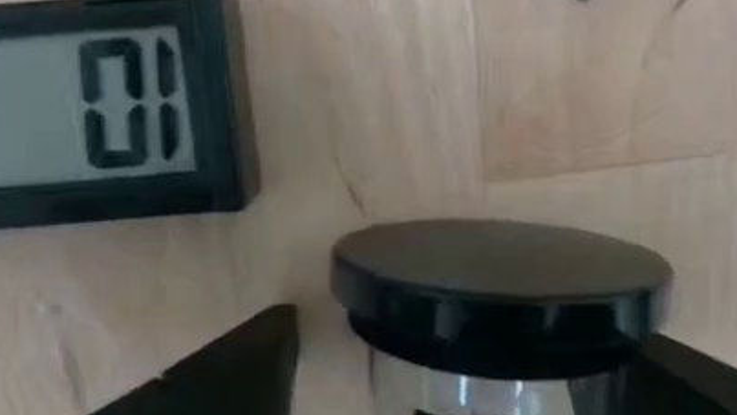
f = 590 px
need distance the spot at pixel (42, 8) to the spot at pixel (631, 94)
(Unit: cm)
8.9 cm
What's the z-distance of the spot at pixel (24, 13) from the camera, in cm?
8.0 cm
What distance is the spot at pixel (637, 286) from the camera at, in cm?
7.7 cm
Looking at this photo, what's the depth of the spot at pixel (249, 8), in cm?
9.2 cm
